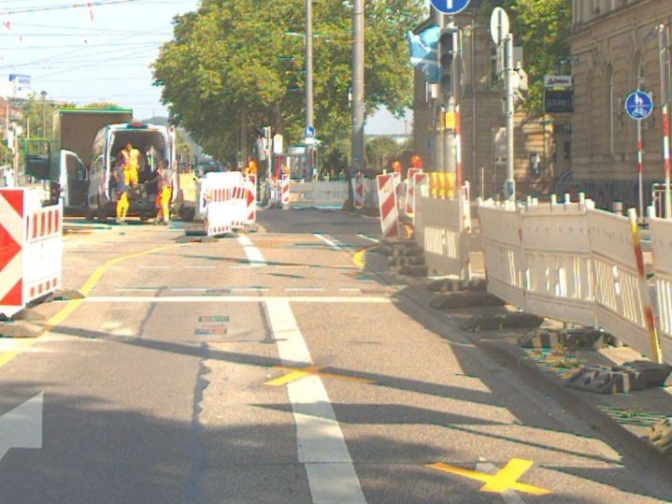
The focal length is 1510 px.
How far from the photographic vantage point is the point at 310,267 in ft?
70.9

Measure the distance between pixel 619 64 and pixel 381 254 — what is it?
24759 mm

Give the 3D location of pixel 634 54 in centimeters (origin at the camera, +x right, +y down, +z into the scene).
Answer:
(899, -568, 4565)

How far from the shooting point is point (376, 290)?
59.5 ft

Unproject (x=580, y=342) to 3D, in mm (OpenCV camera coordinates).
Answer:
(1917, 672, 11960)

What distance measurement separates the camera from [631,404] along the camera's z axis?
8990 millimetres

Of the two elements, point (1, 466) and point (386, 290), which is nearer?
point (1, 466)

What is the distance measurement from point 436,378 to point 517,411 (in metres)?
1.52

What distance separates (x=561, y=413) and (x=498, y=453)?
1.45 metres

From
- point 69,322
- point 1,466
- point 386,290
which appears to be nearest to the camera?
point 1,466

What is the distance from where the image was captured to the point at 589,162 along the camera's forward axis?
5320cm

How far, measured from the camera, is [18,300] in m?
13.6

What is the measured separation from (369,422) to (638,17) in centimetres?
3729

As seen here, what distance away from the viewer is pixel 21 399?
31.8 ft

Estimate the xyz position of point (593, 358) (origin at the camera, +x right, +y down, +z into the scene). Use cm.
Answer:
(187, 74, 1116)

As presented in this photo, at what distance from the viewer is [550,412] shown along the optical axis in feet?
30.8

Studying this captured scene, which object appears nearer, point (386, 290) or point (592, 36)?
point (386, 290)

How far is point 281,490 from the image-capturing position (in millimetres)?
7164

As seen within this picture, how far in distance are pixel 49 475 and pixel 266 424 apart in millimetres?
1761

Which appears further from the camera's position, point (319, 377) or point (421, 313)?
point (421, 313)

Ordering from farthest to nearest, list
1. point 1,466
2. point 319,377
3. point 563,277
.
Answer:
point 563,277 > point 319,377 > point 1,466

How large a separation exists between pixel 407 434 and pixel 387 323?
5.91 metres

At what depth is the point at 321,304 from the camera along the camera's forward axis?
1636cm
